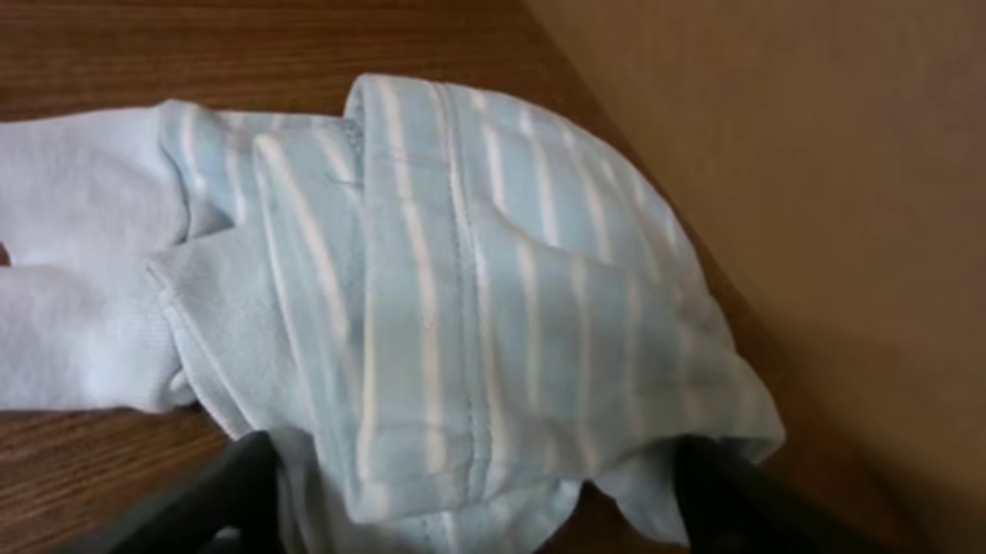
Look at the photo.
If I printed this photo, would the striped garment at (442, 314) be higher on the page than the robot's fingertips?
yes

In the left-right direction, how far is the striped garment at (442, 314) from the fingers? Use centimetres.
left 0.8 cm

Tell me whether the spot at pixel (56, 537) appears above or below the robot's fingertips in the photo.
below

